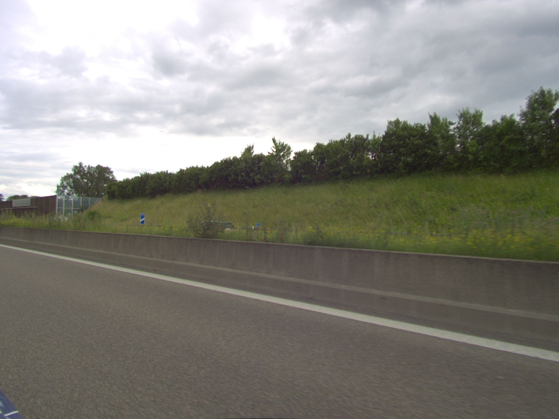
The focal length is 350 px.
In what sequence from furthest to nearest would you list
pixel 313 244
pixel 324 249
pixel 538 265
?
1. pixel 313 244
2. pixel 324 249
3. pixel 538 265

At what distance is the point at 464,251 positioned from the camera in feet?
16.8

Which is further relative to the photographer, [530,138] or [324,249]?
[530,138]

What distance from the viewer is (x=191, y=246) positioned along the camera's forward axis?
331 inches

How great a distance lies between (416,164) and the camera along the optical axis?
40.7 m

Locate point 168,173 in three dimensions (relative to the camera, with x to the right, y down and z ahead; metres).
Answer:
(-23.61, -7.57, 73.03)

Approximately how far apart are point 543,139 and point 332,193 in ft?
67.2

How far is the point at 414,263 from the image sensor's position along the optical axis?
5227mm

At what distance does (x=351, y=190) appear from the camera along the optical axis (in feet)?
137

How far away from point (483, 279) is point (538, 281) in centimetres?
57

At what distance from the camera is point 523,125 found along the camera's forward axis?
113 ft

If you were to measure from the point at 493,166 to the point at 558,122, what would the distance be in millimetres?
6859

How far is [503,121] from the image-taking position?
35.9 metres

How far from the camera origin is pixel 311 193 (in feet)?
148

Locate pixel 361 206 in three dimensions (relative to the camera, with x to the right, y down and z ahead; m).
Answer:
(8.54, -0.26, 37.02)

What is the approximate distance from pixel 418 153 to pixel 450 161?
3.28 m

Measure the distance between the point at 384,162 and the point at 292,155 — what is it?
13.0m

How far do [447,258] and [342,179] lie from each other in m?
41.1

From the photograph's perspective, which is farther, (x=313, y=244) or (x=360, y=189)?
(x=360, y=189)

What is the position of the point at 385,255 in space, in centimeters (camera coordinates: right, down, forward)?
(163, 69, 548)

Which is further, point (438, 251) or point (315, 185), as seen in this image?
point (315, 185)

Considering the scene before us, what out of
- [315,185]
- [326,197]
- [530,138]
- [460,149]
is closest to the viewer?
[530,138]

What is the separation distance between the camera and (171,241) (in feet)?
29.3
